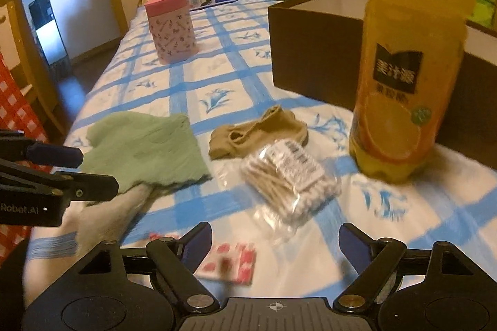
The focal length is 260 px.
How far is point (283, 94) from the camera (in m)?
0.340
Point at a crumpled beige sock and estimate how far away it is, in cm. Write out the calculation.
Pixel: (259, 133)
Endpoints: (209, 141), (304, 122)
Size in pixels = √((304 - 209)² + (141 - 122)²) = 97 px
Actual size ≈ 10.3 cm
Depth = focal length · actual size / size in pixels = 260 · 10.3 / 97 = 27.6 cm
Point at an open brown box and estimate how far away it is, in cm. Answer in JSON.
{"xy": [311, 50], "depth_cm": 28.1}
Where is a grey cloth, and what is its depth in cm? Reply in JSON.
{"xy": [111, 213], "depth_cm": 19.3}
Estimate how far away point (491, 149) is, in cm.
21.7
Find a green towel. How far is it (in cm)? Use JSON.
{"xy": [145, 147], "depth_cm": 24.3}
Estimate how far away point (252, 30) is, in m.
0.546
